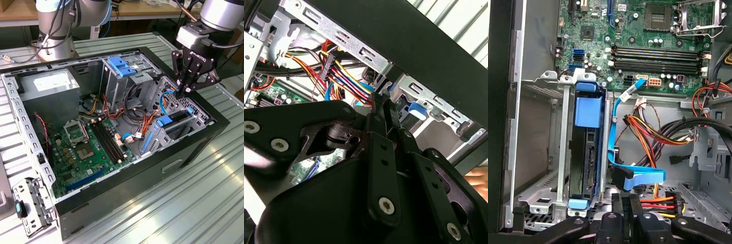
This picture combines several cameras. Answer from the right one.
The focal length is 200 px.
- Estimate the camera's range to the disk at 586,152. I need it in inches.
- 7 inches
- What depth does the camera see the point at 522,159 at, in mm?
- 236 millimetres
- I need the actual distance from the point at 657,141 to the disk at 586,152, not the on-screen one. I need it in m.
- 0.11 metres
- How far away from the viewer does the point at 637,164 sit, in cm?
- 27 centimetres
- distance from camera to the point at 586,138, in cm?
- 19 centimetres
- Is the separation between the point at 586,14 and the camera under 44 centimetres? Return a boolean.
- true
